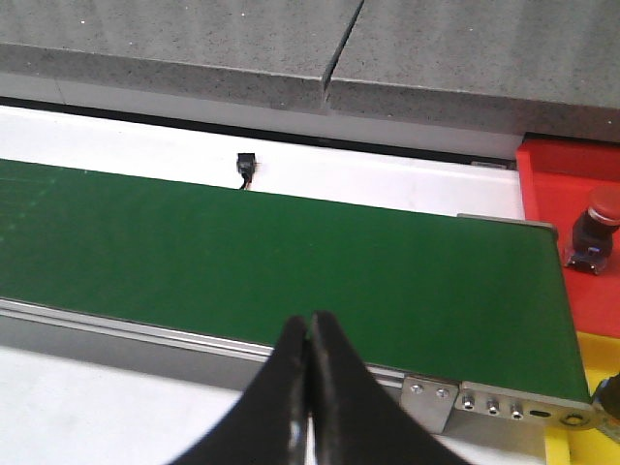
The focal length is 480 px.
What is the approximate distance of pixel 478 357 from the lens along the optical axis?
30.4 centimetres

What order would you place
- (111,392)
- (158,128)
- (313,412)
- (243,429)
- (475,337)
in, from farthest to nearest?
(158,128), (111,392), (475,337), (313,412), (243,429)

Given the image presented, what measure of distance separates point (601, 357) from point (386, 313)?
177 millimetres

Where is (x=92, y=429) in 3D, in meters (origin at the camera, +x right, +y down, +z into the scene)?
(-0.154, 0.150, 0.346)

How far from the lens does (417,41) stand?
0.582 m

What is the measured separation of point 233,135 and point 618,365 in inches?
18.47

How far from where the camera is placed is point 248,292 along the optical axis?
0.343m

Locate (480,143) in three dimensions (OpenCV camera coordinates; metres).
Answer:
(0.198, -0.088, 0.546)

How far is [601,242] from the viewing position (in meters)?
0.415

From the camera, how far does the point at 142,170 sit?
562mm

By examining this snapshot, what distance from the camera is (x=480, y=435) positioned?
0.337 metres

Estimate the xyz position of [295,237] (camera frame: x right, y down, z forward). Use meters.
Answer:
(-0.009, 0.013, 0.380)

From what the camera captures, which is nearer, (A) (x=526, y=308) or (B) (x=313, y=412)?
(B) (x=313, y=412)

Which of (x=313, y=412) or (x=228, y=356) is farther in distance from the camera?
(x=228, y=356)

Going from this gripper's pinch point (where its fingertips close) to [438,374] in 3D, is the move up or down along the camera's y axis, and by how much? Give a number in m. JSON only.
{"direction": "down", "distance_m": 0.063}

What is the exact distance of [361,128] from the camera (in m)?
0.568

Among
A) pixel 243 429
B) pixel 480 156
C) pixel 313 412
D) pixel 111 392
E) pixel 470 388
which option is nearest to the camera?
pixel 243 429

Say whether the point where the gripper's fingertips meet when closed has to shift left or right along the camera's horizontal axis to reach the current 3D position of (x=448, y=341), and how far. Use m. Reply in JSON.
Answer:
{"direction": "right", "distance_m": 0.089}

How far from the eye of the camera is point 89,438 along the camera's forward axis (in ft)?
1.119

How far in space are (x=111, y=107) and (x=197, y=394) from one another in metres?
0.436

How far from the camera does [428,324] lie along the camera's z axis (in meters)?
0.323

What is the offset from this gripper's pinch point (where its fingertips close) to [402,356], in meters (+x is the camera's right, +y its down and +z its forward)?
(0.058, 0.054, 0.189)

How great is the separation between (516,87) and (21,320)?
496 millimetres

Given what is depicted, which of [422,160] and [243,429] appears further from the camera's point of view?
[422,160]

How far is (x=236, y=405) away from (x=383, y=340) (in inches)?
9.87

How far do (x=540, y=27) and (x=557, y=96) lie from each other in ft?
0.579

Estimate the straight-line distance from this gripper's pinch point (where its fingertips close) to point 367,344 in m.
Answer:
0.205
